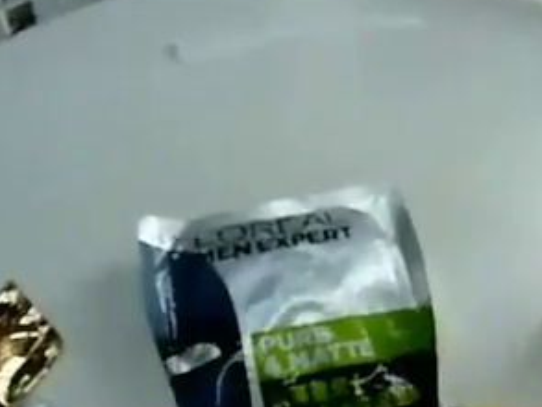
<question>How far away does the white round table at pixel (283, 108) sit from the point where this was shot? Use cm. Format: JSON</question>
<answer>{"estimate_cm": 26.3}</answer>
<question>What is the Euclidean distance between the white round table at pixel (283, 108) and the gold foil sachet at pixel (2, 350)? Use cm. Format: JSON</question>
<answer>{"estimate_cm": 22.1}</answer>
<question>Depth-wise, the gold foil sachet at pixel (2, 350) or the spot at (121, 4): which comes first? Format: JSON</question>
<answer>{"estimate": "gold foil sachet at pixel (2, 350)"}</answer>
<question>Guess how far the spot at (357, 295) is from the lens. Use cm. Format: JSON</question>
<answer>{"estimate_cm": 13.8}</answer>
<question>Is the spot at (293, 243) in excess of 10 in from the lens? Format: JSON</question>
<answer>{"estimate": false}</answer>
